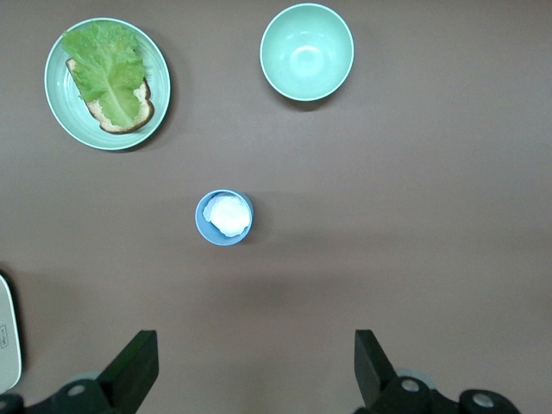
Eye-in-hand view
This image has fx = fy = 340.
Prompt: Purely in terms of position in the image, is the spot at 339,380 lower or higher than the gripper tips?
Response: lower

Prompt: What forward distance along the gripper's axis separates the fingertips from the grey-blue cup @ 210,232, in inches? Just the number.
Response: 13.8

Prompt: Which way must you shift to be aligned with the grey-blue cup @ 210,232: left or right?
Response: left

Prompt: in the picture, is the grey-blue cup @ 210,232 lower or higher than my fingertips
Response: higher

